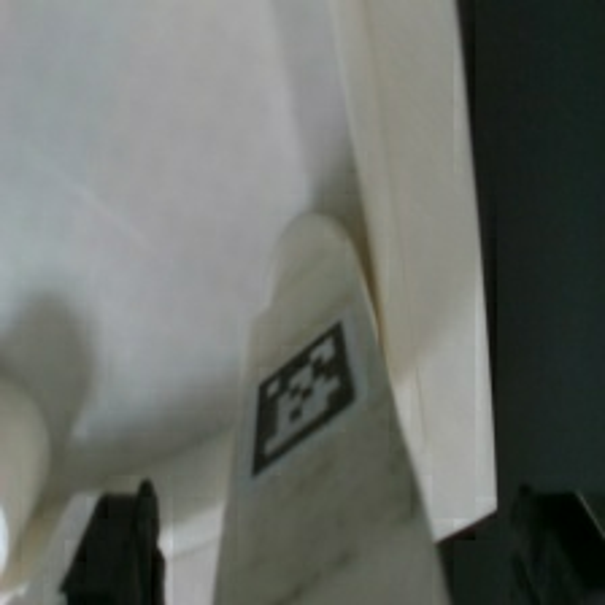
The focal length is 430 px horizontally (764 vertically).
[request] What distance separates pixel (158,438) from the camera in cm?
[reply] 15.6cm
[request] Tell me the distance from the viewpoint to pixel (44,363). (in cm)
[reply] 14.8cm
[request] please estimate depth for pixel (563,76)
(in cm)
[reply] 13.6cm
